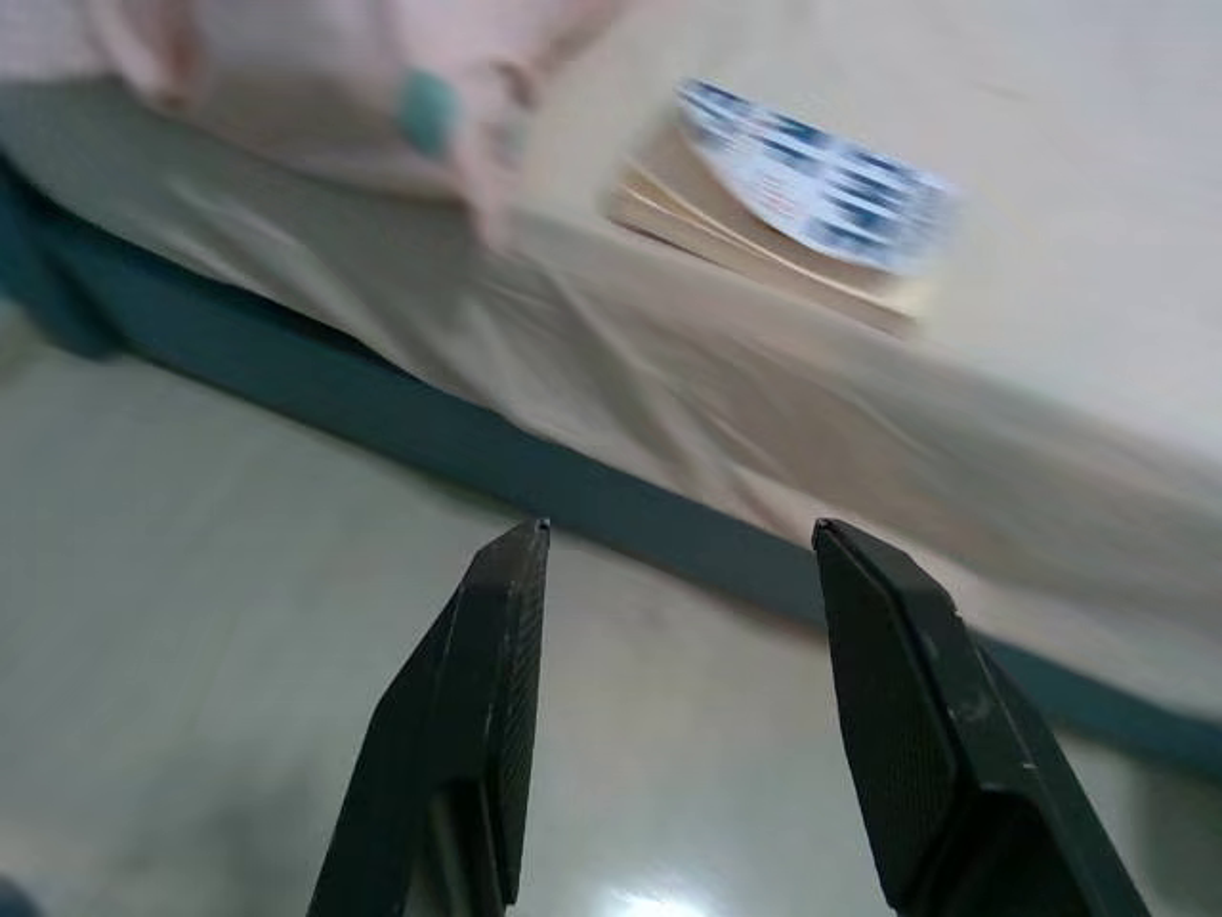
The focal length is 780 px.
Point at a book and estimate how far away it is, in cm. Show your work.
Pixel: (774, 199)
Opposite edges: (642, 146), (934, 264)
Size in pixels = sqrt((934 - 642)^2 + (264 - 146)^2) = 315 px
Physical size ≈ 16.2 cm
Distance from the camera = focal length * physical size / size in pixels = 780 * 16.2 / 315 = 40.1 cm
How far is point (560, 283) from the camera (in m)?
0.409
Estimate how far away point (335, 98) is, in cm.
34.2
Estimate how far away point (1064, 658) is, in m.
0.506
